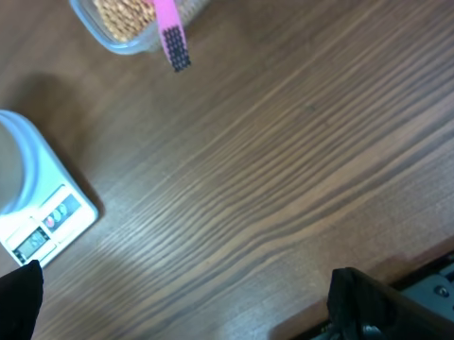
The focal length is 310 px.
If we only count the gripper's forward direction, how far is the scale at <54, 213> from the fingertips in centimeters? Leave out the unit.
26.9
I need to line up with the scale at <54, 213>. How far sideways in centimeters?
18.1 to the left
